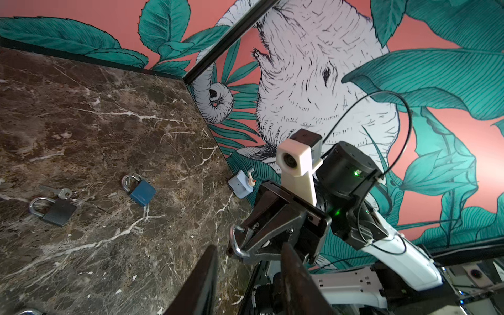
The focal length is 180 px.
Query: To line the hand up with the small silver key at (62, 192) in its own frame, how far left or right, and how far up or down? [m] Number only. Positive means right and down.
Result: [-0.300, 0.099]
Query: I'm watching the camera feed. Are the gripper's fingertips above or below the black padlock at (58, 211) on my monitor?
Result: below
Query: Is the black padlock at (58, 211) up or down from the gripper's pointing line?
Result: down
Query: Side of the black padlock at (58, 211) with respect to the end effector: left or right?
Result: left
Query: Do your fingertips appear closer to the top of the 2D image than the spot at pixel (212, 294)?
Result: yes
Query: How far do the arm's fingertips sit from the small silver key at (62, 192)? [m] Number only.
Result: 0.361
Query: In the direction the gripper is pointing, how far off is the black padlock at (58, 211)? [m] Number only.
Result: 0.147
